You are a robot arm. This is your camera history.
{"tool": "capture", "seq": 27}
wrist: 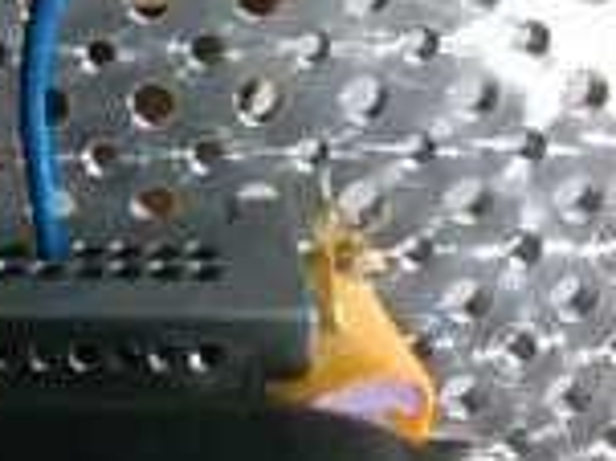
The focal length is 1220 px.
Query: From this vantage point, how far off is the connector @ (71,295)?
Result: ~11.5 centimeters
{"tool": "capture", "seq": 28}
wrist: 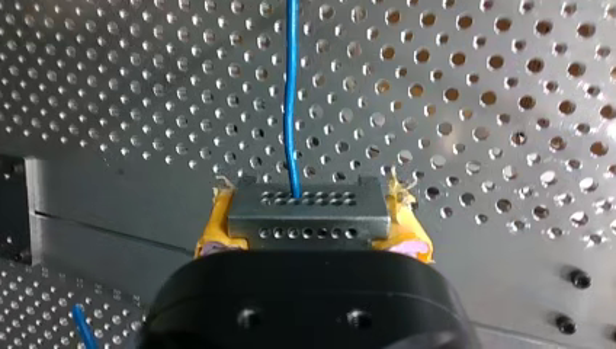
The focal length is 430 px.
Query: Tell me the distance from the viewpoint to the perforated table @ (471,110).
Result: ~25.2 centimeters
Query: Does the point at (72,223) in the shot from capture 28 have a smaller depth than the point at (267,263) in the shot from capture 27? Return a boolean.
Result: False
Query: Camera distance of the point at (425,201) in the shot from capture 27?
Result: ~24.4 centimeters
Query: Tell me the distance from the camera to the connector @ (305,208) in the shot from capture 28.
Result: ~11.9 centimeters
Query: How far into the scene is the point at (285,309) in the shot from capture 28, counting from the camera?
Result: ~7.5 centimeters
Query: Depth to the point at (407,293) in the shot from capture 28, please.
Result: ~7.9 centimeters
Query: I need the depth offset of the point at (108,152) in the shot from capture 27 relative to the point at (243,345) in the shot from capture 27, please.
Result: ~11.9 centimeters
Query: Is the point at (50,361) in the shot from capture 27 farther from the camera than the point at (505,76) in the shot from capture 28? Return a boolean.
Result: False
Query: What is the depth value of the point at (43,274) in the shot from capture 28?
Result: ~39.5 centimeters
